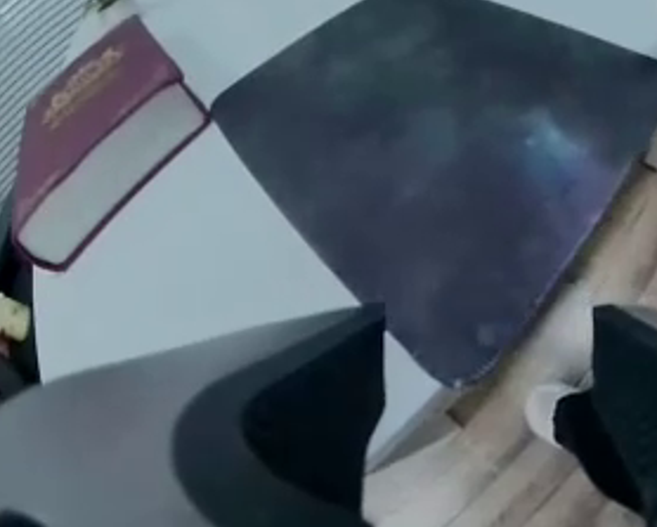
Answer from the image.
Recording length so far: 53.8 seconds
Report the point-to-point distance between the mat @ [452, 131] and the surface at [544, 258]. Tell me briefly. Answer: approx 83 mm
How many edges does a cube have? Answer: 12 edges
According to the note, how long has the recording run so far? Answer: 53.8 seconds
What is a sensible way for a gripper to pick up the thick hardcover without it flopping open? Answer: grip both covers firmly together
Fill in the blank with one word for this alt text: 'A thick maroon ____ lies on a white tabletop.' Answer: book
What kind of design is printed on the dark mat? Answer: a cloudy, galaxy-like pattern
